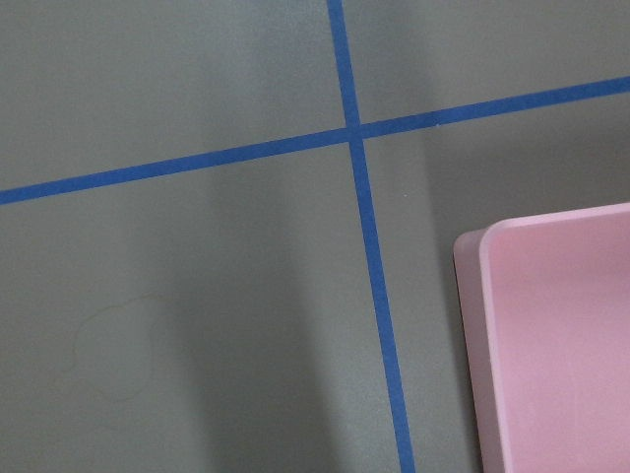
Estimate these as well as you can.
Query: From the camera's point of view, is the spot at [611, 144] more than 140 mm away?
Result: yes
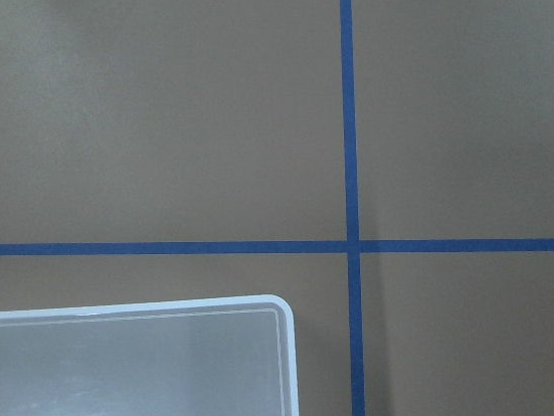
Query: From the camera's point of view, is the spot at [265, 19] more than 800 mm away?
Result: no
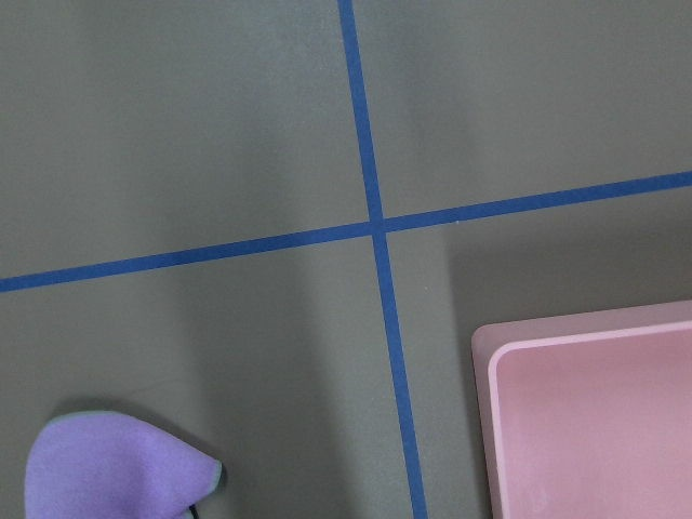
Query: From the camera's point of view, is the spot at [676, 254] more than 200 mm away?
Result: yes
